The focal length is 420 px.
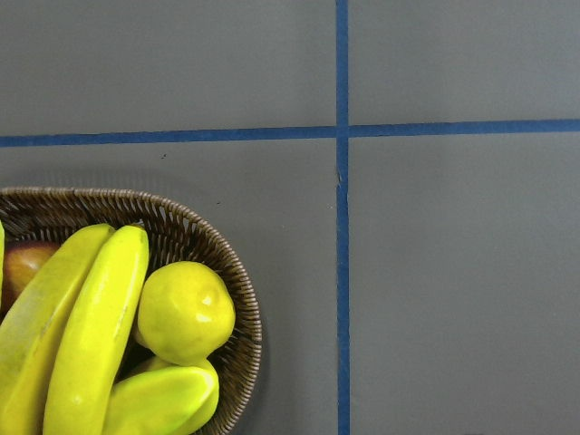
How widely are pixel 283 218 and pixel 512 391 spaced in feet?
0.784

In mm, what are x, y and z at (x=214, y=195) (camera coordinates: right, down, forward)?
(-68, -18, 371)

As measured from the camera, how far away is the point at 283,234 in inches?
14.34

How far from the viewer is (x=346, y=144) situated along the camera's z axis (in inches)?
14.13

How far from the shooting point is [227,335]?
1.042 feet

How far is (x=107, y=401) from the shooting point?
0.289 m

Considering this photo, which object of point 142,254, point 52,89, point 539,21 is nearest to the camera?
point 142,254

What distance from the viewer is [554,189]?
34.2 centimetres

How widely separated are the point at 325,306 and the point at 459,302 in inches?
4.38

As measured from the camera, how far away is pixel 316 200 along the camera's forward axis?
1.186 ft

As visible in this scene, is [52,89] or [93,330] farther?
[52,89]

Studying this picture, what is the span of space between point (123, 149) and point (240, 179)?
0.111 metres

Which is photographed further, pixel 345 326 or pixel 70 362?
pixel 345 326

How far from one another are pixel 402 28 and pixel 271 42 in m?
0.112

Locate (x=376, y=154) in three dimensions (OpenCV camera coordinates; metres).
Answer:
(0.073, -0.052, 0.356)

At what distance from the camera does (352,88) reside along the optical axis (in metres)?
0.358

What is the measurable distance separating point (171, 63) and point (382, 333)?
301 millimetres

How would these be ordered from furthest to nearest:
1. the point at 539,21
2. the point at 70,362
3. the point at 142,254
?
the point at 539,21
the point at 142,254
the point at 70,362

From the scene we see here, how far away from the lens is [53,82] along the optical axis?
0.386 m

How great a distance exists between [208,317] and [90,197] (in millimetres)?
140

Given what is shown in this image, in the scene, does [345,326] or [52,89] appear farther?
[52,89]

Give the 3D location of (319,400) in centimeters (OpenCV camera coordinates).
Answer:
(2.4, 15.9, 36.1)

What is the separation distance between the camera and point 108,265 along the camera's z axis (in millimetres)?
303
